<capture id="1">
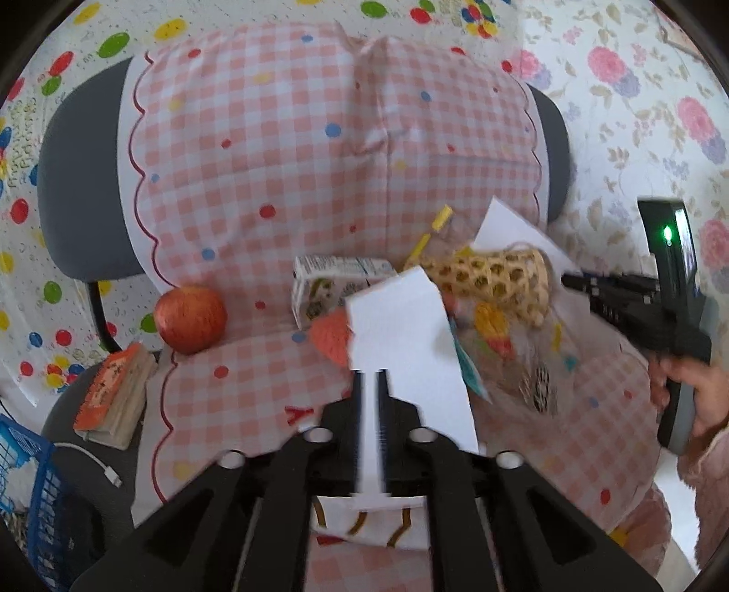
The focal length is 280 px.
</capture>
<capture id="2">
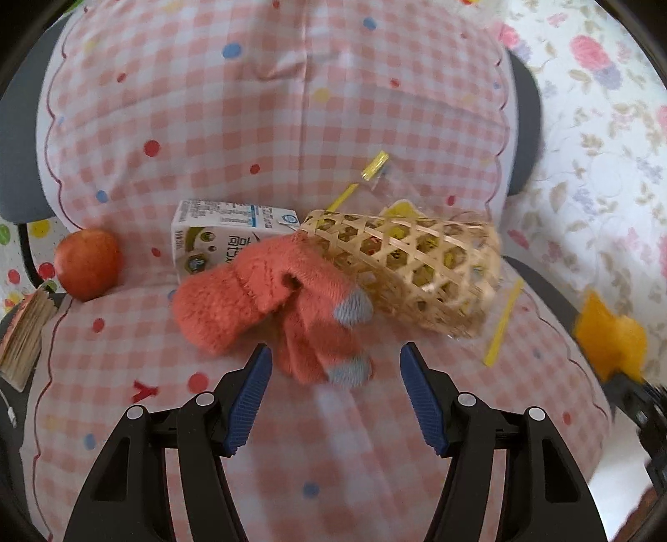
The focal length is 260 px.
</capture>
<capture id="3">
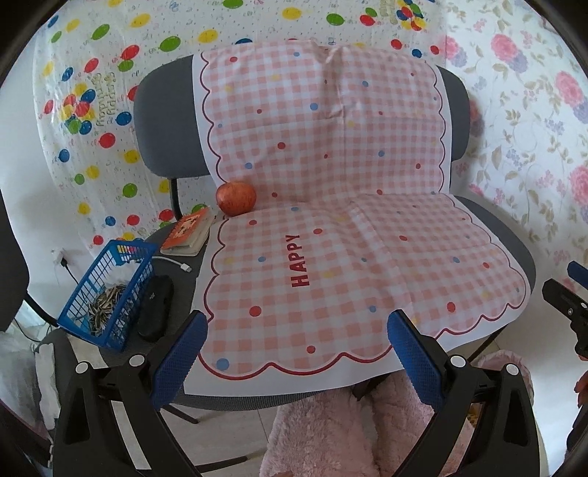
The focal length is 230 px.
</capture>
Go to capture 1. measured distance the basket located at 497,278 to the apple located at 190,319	0.29 metres.
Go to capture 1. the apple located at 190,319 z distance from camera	0.23 metres.
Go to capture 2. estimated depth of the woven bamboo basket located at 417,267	0.15 metres.
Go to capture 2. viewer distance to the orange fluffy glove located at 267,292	0.15 metres.
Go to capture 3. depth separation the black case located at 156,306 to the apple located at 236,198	0.17 metres.
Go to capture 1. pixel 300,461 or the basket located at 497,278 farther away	The basket located at 497,278.
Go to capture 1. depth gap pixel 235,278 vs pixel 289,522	0.24 metres.
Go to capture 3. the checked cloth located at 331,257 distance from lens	0.32 metres.
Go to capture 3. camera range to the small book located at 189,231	0.36 metres.
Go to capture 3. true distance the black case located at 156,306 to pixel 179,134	0.33 metres.
